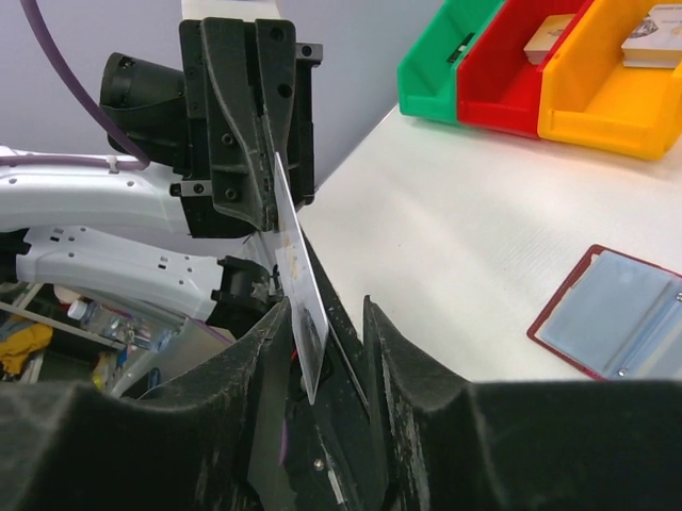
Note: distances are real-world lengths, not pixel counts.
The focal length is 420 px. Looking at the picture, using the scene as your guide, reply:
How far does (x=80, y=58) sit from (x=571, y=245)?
2.124 feet

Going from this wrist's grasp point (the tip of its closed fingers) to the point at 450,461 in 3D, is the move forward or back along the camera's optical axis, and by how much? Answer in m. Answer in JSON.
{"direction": "back", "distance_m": 0.107}

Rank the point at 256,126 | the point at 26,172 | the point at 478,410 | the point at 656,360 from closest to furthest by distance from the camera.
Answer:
the point at 478,410, the point at 256,126, the point at 656,360, the point at 26,172

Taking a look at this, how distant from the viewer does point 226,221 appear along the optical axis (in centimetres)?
36.2

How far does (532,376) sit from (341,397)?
0.218 m

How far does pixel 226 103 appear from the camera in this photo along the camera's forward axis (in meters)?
0.204

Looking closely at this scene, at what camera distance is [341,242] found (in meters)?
0.624

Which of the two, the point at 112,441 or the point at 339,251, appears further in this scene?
the point at 339,251

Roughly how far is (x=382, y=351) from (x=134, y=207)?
32.5 centimetres

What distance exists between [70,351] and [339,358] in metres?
2.572

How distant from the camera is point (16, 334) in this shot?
7.216 feet

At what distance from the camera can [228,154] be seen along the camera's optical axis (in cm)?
22.9

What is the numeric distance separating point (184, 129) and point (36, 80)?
426 mm

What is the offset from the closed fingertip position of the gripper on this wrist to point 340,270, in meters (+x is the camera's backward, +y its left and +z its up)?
(-0.447, -0.001, 0.001)

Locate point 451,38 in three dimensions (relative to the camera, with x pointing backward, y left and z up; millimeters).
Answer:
(-612, -158, 323)

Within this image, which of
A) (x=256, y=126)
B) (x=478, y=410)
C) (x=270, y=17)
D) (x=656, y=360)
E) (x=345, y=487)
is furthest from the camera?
(x=345, y=487)

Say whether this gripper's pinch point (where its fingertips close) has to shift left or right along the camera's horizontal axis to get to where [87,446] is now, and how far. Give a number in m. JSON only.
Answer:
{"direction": "left", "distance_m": 0.017}

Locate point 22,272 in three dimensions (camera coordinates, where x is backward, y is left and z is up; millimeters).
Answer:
(-405, 315, -14)

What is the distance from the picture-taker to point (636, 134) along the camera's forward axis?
35.7 cm

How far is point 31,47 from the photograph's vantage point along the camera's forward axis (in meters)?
0.537

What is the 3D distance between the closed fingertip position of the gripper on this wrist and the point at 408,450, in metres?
0.099

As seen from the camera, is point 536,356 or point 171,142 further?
point 536,356

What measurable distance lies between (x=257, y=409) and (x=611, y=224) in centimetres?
39.2

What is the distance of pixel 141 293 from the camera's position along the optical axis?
1.499 ft

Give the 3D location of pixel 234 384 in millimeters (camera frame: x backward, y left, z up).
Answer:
(-79, 21, -24)

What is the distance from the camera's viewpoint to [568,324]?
1.172ft
